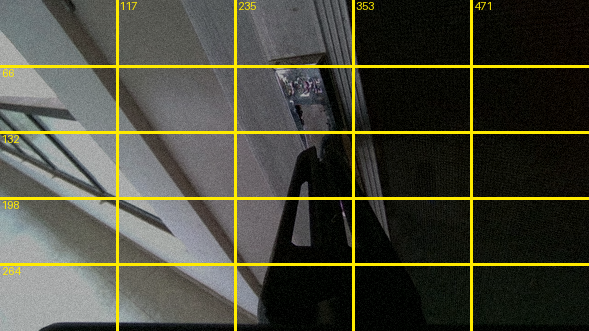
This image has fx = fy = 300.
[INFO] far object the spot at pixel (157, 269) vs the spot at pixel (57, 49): the spot at pixel (157, 269)
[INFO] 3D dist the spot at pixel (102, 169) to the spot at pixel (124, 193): 0.2 m
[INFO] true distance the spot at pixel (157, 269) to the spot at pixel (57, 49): 1.8 m
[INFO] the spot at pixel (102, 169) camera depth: 1.6 m
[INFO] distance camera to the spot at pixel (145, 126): 0.8 m
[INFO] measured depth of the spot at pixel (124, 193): 1.7 m
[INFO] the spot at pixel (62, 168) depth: 2.4 m
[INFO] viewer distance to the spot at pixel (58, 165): 2.4 m
